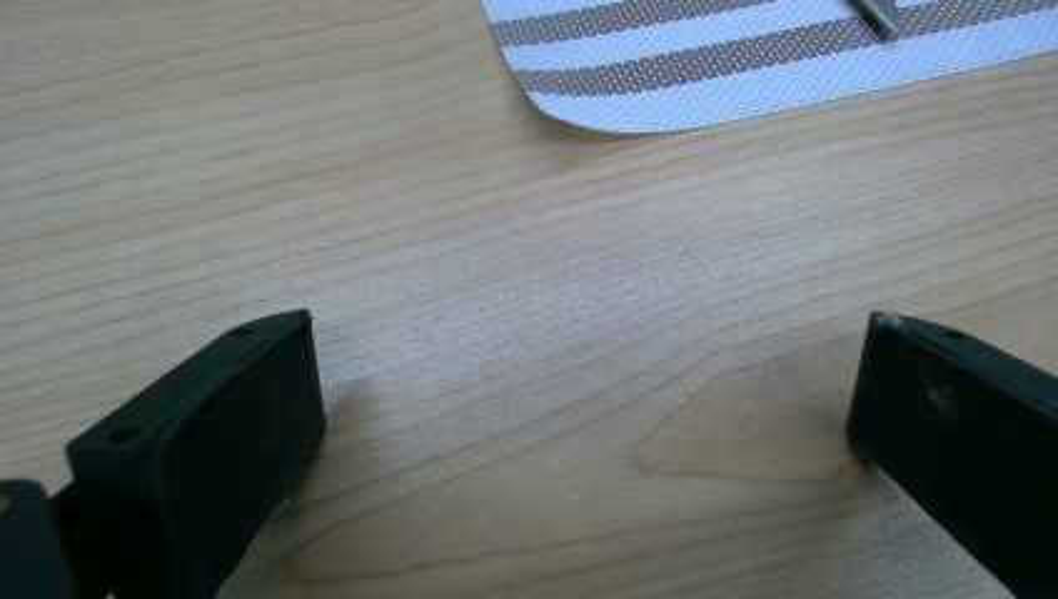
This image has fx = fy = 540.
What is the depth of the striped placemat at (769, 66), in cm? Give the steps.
Real size ≈ 12.1 cm
Opposite edges: (510, 66), (986, 66)
Size in the image = 986 − 510 = 476 px
Distance = focal length × real size ÷ size in the image = 540 × 12.1 ÷ 476 = 13.7 cm
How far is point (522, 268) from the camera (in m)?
0.112
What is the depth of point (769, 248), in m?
0.114
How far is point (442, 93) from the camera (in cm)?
13.3
